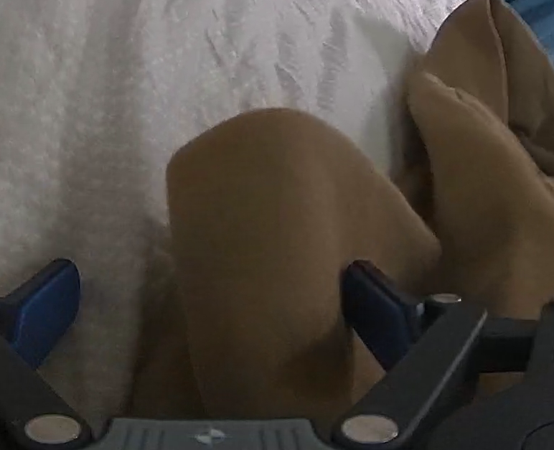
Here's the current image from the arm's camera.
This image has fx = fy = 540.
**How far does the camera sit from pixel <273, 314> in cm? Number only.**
13.4

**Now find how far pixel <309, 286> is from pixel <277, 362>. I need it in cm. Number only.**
2.1

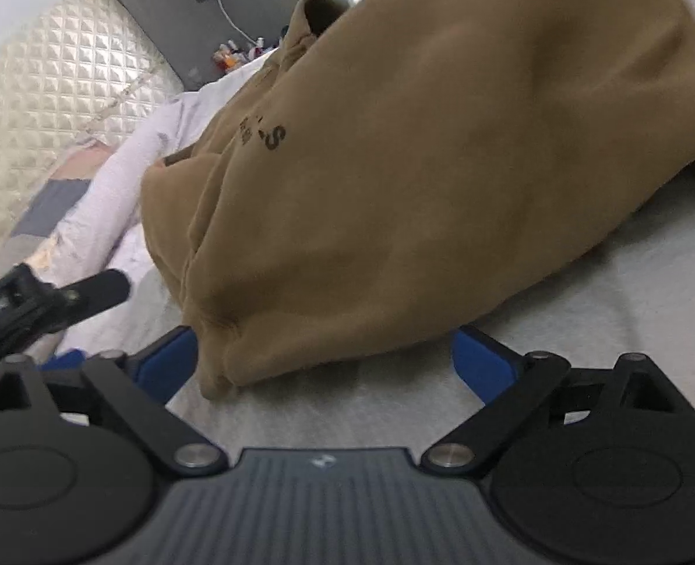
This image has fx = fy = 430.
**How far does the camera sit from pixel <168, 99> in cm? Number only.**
115.1

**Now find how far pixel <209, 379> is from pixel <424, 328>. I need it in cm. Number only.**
13.4

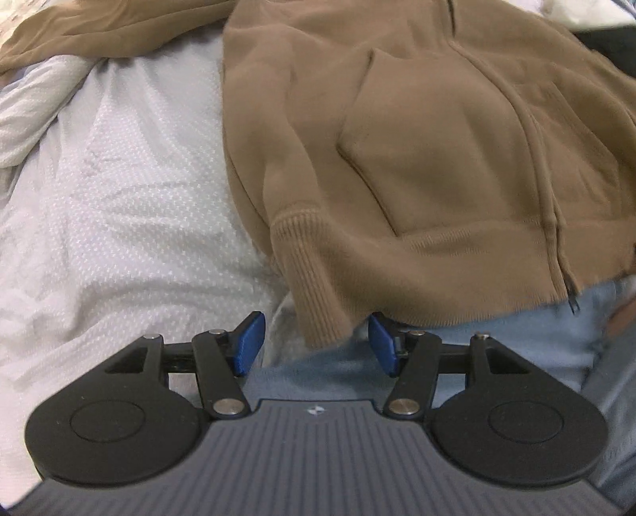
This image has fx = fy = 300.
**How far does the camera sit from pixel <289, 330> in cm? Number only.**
16.3

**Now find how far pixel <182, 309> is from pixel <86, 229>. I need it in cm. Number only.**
12.0

